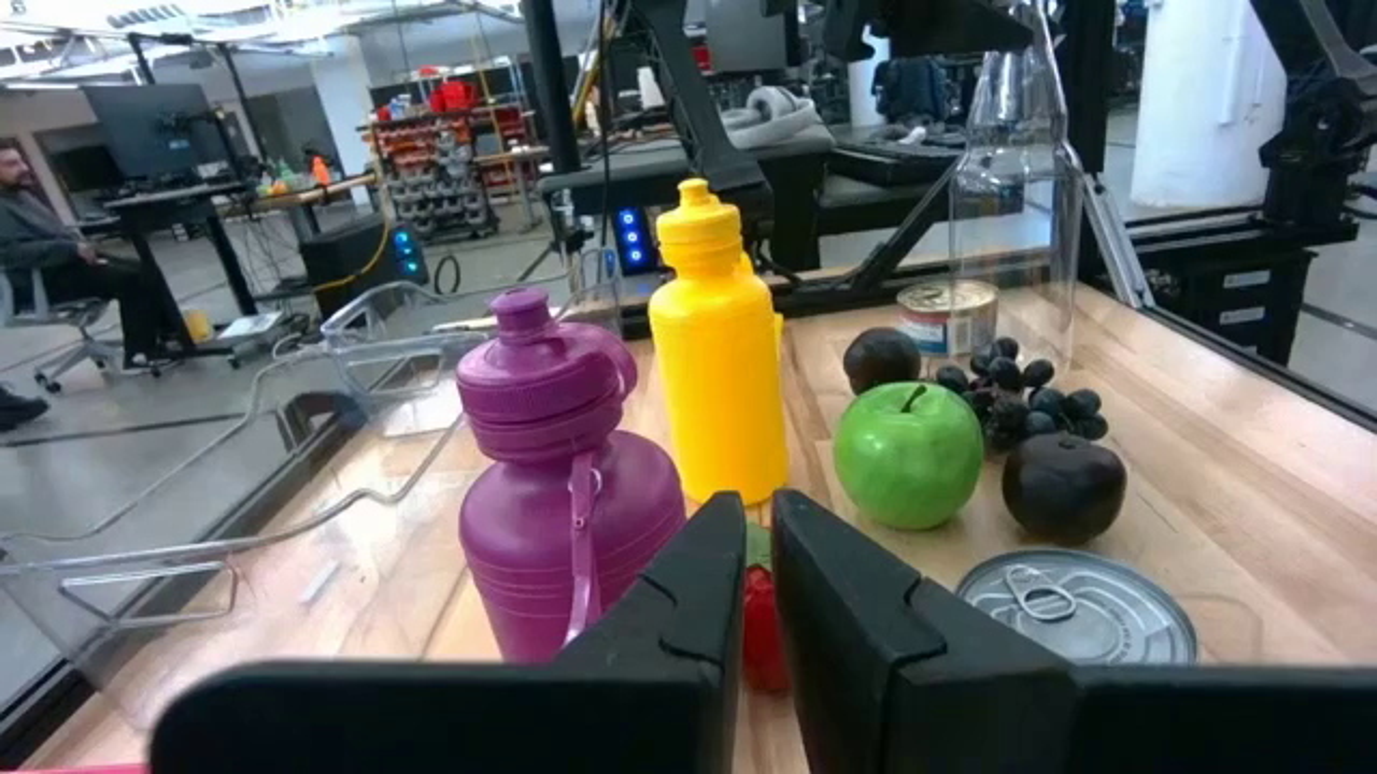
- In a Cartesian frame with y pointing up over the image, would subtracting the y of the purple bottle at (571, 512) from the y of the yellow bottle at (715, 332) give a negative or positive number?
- positive
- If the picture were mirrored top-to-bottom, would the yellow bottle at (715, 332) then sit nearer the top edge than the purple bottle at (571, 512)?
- no
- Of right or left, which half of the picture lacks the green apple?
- left
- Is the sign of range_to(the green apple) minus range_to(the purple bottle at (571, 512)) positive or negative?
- positive
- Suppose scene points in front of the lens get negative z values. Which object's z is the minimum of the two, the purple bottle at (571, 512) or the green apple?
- the green apple
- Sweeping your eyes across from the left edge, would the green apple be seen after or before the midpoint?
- after
